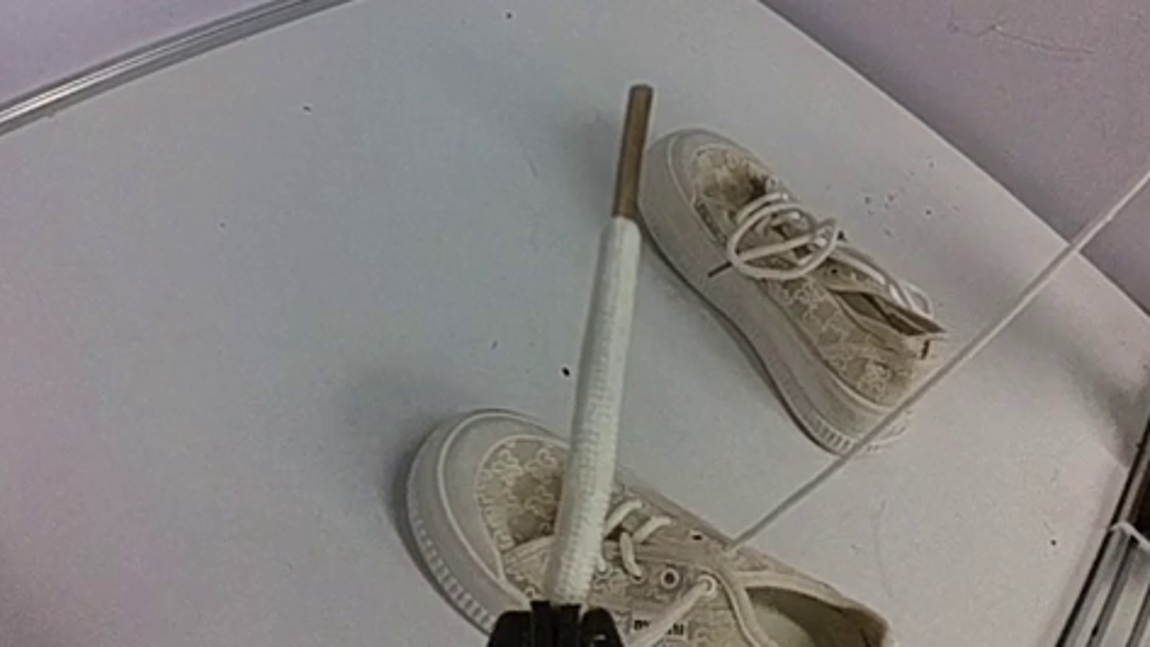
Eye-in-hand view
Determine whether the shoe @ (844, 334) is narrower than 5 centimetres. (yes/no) No
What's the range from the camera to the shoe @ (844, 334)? 44.5 centimetres from the camera.
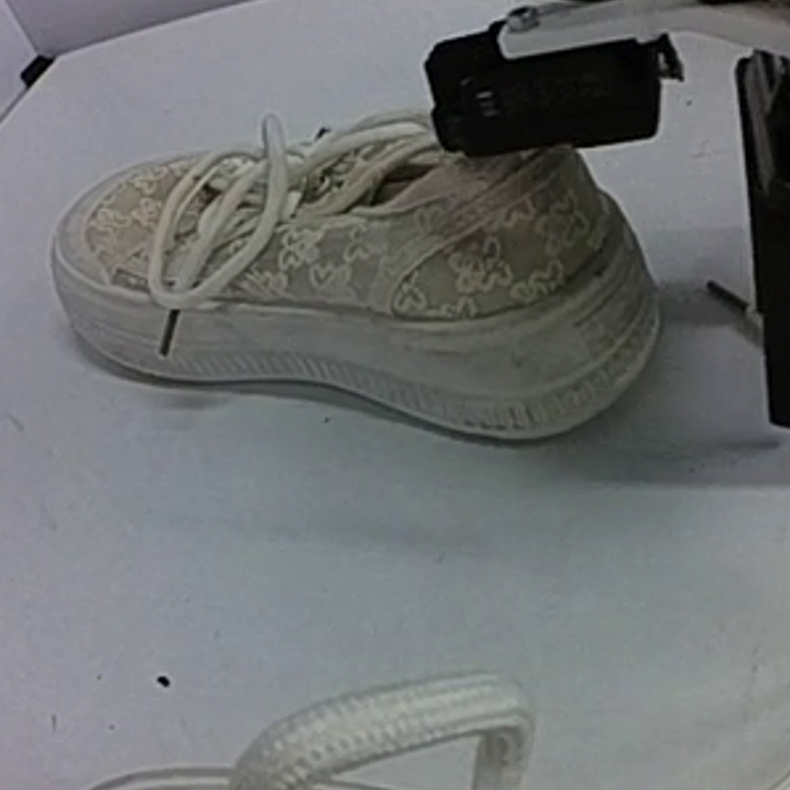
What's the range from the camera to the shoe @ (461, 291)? 23.9 centimetres from the camera.
